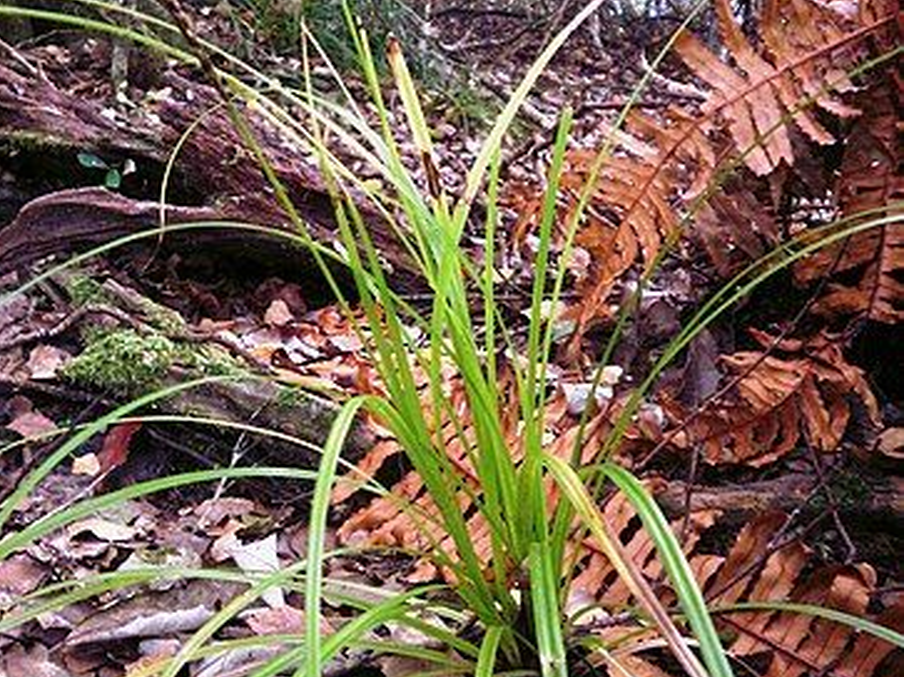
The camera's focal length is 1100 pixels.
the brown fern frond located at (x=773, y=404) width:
8 centimetres.
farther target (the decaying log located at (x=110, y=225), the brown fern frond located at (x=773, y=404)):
The decaying log.
